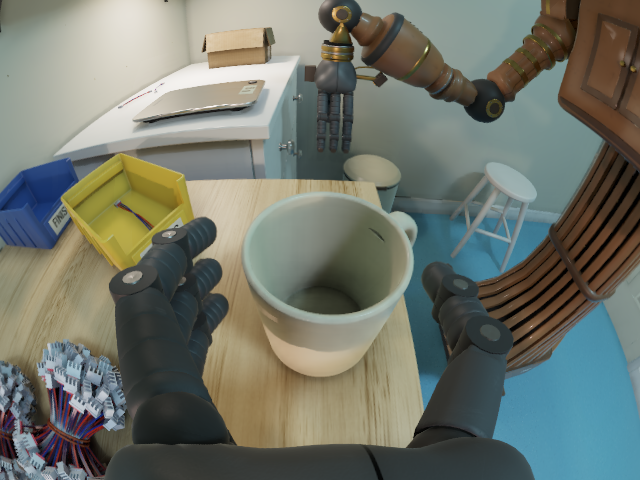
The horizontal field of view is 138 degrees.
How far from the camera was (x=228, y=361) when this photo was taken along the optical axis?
16.7cm

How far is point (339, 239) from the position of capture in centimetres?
16.8

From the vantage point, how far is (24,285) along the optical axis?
0.579 ft

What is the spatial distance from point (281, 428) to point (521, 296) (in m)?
0.77

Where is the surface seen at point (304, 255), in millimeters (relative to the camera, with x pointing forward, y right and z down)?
(178, -10, 10)

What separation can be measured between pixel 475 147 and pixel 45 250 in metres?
1.57

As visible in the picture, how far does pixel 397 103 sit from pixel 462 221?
0.83m

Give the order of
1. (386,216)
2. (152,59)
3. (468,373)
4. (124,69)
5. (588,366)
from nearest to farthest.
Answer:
(468,373) < (386,216) < (124,69) < (152,59) < (588,366)

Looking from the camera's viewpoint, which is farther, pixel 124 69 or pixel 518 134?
pixel 518 134

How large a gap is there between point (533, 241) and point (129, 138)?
2.01m

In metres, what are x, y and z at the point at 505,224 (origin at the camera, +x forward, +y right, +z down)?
(1.200, 1.013, -0.085)

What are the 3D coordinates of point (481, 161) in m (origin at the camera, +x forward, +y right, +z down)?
(1.206, 0.873, -0.424)

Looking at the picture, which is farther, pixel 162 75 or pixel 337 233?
pixel 162 75

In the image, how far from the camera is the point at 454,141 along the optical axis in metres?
1.14

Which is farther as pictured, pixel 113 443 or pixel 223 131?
pixel 223 131

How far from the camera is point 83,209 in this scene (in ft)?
0.76

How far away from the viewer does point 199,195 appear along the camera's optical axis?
29.4cm

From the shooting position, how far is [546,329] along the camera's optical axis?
507mm

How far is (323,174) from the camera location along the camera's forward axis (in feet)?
4.25

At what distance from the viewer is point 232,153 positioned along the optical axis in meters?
0.36

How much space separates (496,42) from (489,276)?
113.2 centimetres

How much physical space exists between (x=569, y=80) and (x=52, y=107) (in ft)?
3.31

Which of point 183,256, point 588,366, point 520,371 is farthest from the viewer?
point 588,366
